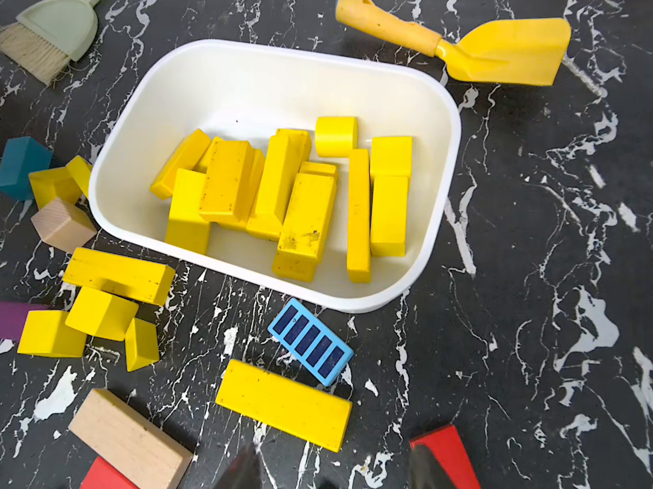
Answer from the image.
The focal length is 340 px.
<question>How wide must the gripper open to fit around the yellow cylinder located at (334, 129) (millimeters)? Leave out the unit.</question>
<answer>33</answer>
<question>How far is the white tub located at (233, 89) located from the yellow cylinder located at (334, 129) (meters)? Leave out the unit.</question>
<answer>0.103</answer>
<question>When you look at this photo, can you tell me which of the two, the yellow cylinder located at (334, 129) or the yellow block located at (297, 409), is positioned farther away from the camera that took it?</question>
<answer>yellow cylinder</answer>
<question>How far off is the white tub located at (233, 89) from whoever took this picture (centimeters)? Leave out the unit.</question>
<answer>29.8</answer>
